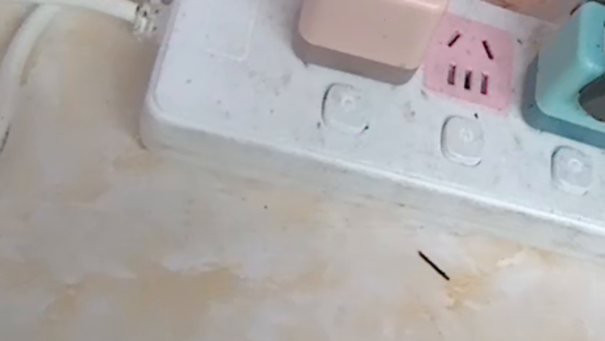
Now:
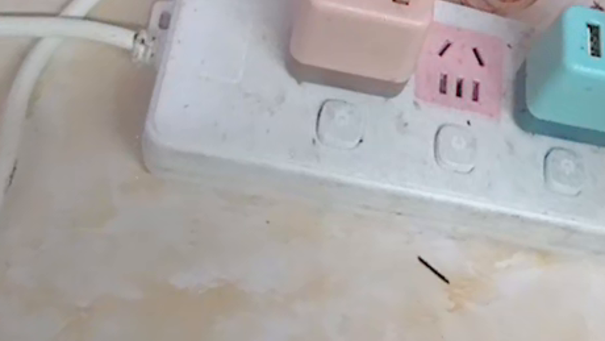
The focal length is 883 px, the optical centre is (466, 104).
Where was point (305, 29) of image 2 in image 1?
[316, 8]
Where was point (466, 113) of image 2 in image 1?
[474, 106]
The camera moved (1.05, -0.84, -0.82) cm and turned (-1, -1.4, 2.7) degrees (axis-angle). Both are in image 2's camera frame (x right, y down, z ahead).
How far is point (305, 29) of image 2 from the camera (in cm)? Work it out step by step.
Same point in image 1: (316, 8)
Lens distortion: small, but non-square pixels can throw off triangulation
Depth by eye ≈ 27.5 cm
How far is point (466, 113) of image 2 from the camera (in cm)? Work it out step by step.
Same point in image 1: (474, 106)
Lens distortion: small
Without the rotation = (474, 106) rotated by (1, 1.4, -2.7) degrees = (495, 90)
Parallax in x = 495 - 466 = 29 px
Pixels from centre = 495 - 466 = 29 px
Depth = (focal length × move right - pixels from centre × move ahead) / parallax = (883 × 1.05 - 29 × (-0.82)) / 29 = (927.15 - (-23.78)) / 29 = 950.93 / 29 = 32.8 cm
